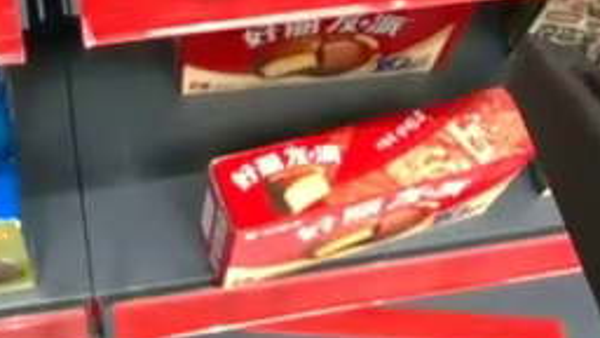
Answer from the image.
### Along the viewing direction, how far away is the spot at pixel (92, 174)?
About 60.7 cm from the camera.

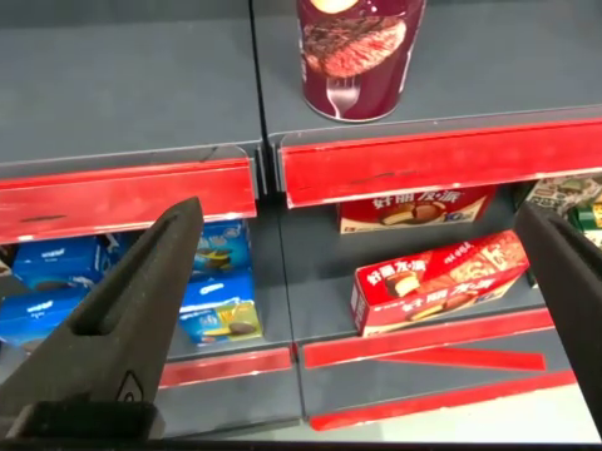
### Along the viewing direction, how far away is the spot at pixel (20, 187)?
About 24.5 cm from the camera.

